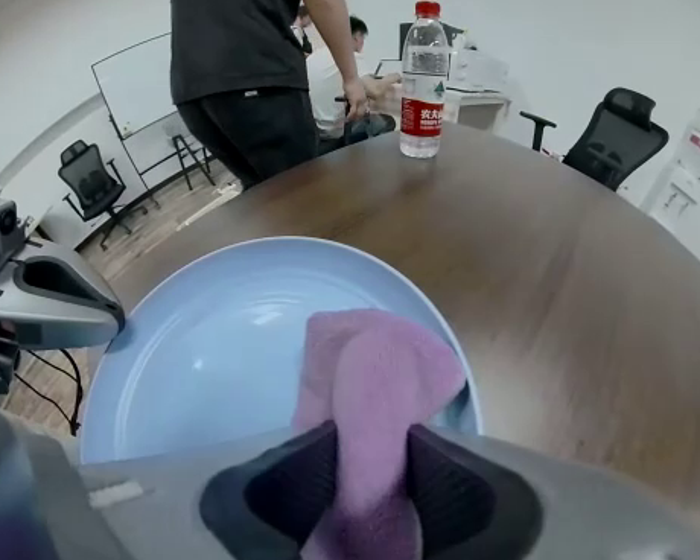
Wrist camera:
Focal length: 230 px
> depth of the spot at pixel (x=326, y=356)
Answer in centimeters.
about 11 centimeters
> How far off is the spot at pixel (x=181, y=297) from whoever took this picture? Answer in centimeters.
about 17 centimeters
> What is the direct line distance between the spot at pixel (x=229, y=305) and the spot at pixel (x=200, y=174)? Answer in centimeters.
about 334 centimeters
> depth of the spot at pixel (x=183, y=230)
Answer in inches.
about 11 inches
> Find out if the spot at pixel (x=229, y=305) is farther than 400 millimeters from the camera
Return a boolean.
false
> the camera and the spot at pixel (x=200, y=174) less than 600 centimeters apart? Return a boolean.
true
